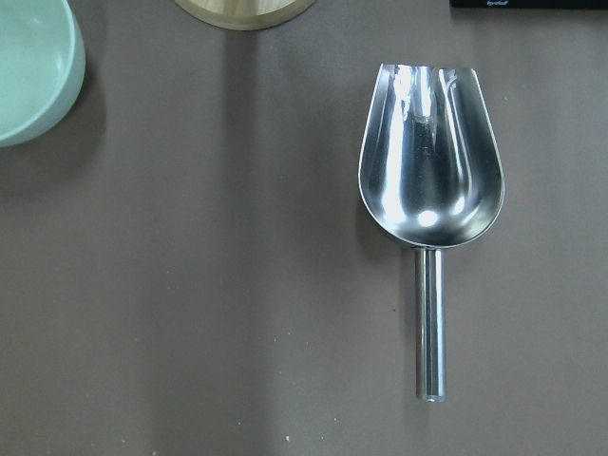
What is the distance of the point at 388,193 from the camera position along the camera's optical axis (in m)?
0.30

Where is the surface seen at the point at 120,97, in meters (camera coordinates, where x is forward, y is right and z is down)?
(0.339, -0.143, -0.100)

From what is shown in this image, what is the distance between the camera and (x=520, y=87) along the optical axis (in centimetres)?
34.1

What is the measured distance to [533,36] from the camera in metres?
0.34

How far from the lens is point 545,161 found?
1.105ft

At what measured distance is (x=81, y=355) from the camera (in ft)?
1.06

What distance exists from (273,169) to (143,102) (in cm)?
11.3

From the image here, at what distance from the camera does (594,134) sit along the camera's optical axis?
1.110ft

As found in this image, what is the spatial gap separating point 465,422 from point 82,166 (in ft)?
1.13

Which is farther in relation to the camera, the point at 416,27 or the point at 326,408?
the point at 416,27

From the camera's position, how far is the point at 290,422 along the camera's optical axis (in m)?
0.32

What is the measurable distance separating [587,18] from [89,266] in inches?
17.01

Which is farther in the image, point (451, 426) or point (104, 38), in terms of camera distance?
point (104, 38)

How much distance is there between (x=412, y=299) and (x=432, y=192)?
81 millimetres

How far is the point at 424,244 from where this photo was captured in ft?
0.93

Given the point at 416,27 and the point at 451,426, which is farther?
the point at 416,27

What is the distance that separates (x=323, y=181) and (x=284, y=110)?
0.06 m

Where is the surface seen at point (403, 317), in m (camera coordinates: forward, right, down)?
(0.327, 0.073, 0.068)

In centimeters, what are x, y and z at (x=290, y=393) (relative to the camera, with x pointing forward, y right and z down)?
(32.2, -1.1, 12.3)

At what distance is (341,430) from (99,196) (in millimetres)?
251

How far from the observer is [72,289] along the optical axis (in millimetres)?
328
